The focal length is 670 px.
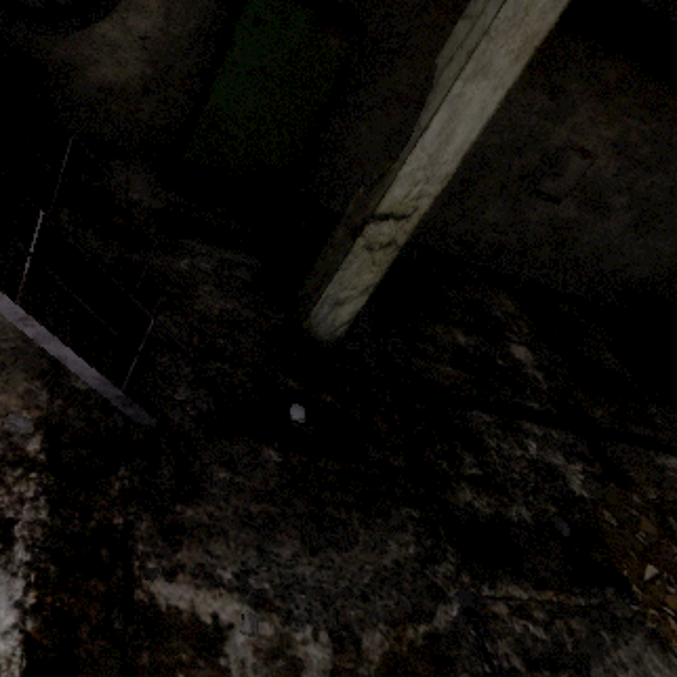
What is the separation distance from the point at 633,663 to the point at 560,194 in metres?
6.50

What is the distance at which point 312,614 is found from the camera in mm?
4567

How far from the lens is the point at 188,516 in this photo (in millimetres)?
4609

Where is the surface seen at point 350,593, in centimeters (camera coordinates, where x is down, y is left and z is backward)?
(180, -5, -484)

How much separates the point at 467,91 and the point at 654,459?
5.48 meters

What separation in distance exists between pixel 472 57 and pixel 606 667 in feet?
15.9

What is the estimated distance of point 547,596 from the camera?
5935mm

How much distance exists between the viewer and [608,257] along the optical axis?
37.4 feet

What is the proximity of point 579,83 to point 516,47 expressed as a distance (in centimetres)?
431

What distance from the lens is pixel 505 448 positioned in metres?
7.30

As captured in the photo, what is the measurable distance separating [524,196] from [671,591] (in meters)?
5.56

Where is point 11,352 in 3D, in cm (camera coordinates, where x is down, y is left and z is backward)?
(10, 251, -484)

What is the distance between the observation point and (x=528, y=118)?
9.30 meters

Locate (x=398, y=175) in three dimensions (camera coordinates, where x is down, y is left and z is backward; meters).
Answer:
(-1.39, -0.47, -5.83)

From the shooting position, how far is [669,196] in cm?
1084

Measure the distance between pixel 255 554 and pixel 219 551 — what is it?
274mm

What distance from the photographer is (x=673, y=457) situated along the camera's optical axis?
29.8 ft

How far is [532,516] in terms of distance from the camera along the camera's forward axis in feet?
21.9
